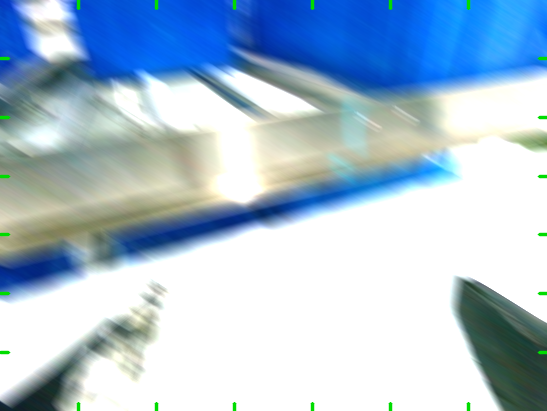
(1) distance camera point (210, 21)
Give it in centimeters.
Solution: Around 71.0 centimetres.
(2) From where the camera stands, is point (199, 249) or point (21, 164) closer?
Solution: Point (21, 164).
